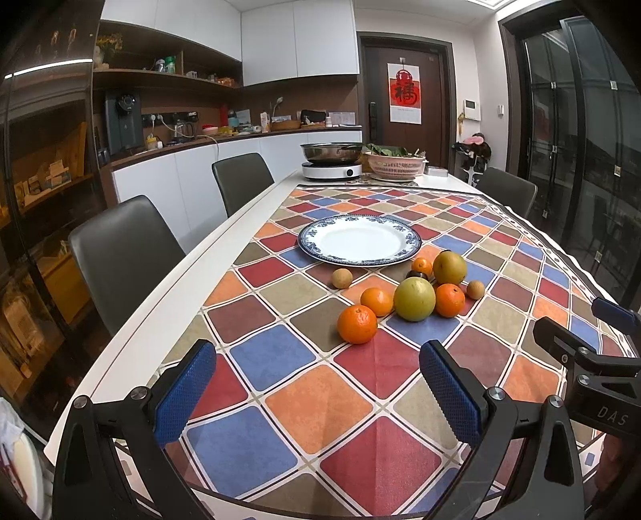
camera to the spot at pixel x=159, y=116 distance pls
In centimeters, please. It's about 110.3 cm away.
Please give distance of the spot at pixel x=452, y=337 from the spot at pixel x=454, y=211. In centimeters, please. Estimated: 47.9 cm.
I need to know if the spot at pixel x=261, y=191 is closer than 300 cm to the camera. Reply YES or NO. YES.
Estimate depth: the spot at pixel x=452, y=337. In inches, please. The spot at pixel x=452, y=337 sits about 9.1 in away.
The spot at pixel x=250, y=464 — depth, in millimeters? The camera is 137 mm from the spot at pixel x=250, y=464.
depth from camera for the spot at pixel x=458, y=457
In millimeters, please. The camera is 124 mm from the spot at pixel x=458, y=457.
